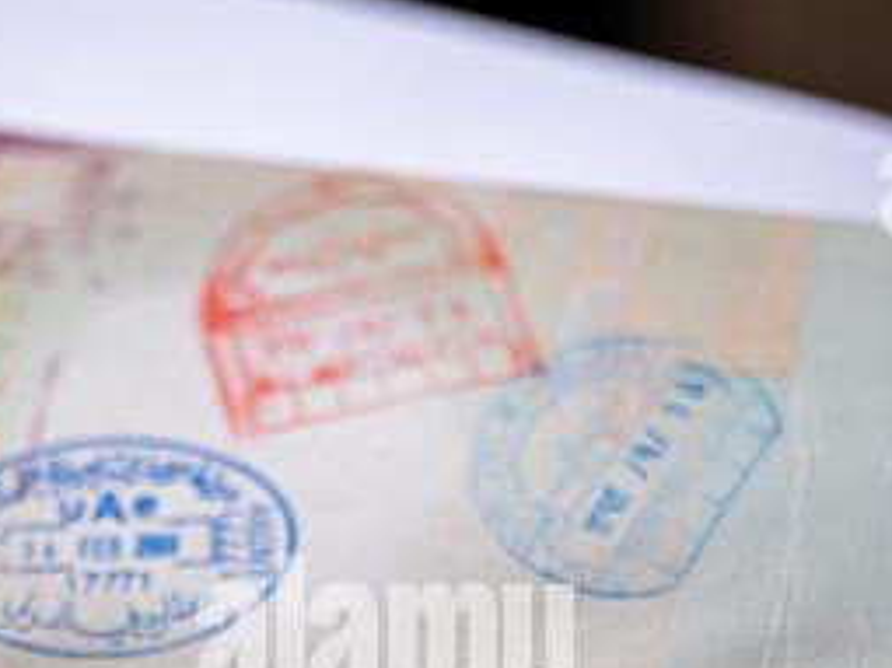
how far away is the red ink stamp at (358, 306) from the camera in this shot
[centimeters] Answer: 45.1 cm
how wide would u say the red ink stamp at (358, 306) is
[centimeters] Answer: 4.0 cm
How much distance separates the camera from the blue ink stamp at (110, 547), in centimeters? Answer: 42.5 cm
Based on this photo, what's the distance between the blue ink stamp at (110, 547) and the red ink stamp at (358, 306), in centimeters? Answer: 5.1 cm
